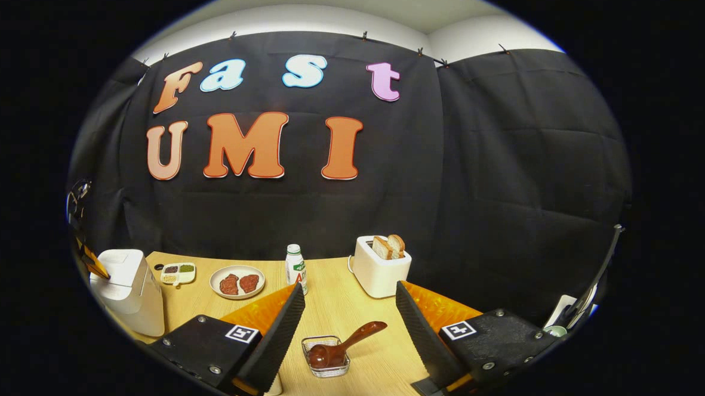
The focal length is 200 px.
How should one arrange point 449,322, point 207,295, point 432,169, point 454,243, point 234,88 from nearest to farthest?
1. point 449,322
2. point 207,295
3. point 234,88
4. point 454,243
5. point 432,169

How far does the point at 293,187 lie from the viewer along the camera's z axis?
745 millimetres

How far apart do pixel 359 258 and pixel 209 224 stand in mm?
654

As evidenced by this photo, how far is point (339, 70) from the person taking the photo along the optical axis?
0.696m

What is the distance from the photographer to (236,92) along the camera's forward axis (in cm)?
58.0

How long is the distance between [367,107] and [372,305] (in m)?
0.867

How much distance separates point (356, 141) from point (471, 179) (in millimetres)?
561

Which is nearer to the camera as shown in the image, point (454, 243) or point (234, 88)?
point (234, 88)

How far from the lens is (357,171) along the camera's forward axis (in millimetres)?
814

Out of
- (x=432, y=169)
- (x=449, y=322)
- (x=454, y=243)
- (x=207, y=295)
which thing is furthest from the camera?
(x=432, y=169)

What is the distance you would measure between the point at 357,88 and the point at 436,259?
3.454ft

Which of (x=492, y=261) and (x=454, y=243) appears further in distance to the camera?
(x=454, y=243)

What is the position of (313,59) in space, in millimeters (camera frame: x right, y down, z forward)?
(-174, -723, 646)

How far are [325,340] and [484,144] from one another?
988 millimetres

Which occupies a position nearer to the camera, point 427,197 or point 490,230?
point 490,230

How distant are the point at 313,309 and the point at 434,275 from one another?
745mm

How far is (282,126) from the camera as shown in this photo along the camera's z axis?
2.232 ft

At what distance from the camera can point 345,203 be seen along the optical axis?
825 mm

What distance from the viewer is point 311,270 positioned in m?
0.660

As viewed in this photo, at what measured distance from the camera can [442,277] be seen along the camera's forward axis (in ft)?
2.812

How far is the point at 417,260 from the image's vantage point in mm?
990

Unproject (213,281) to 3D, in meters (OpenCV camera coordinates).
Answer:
(-0.467, 0.321, 0.459)

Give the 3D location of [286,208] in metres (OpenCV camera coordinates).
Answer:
(-0.271, 0.048, 0.753)
